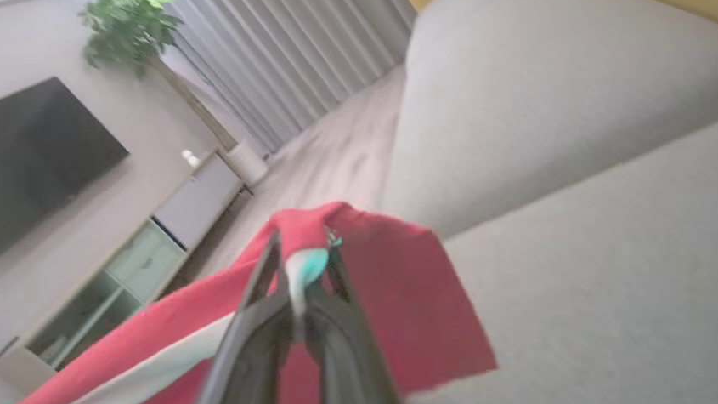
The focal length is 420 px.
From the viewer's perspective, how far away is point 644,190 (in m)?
0.39

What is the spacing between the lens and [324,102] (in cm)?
401.2

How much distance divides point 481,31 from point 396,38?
259.4 centimetres

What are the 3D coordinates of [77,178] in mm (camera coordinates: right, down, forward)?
(-1774, -153, 2413)

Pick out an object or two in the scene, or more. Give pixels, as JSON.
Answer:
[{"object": "garment", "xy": [381, 284]}]

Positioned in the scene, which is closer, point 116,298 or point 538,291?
point 538,291

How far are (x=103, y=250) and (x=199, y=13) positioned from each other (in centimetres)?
245.2

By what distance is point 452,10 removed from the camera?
1.81 metres

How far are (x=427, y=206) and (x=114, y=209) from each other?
2588mm

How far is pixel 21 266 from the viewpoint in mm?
2001

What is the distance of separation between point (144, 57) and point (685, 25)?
363.0 centimetres

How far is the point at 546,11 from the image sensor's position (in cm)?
99.5

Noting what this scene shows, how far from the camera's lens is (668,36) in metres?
0.61

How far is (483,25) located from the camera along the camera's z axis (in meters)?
1.25

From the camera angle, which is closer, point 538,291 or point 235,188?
point 538,291

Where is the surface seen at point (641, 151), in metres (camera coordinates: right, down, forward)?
(0.339, -0.060, 0.552)

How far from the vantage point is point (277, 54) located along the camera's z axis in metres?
3.84
